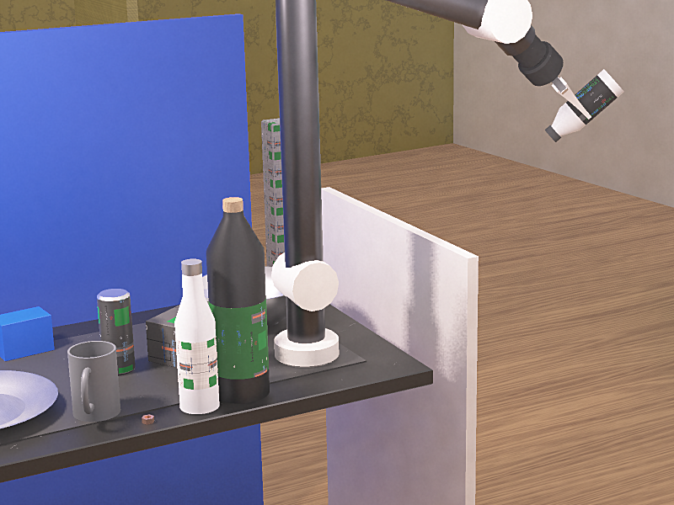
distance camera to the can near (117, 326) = 7 feet
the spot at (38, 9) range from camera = 18 feet
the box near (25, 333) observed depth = 7 feet
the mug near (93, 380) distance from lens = 6 feet
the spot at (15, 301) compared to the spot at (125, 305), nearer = The spot at (125, 305)
